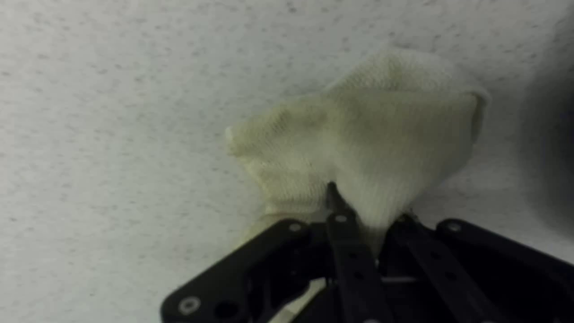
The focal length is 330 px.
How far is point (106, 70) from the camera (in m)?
0.152
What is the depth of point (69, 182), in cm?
17.8
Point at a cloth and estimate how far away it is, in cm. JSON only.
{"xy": [377, 136], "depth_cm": 14.0}
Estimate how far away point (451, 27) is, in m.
0.152
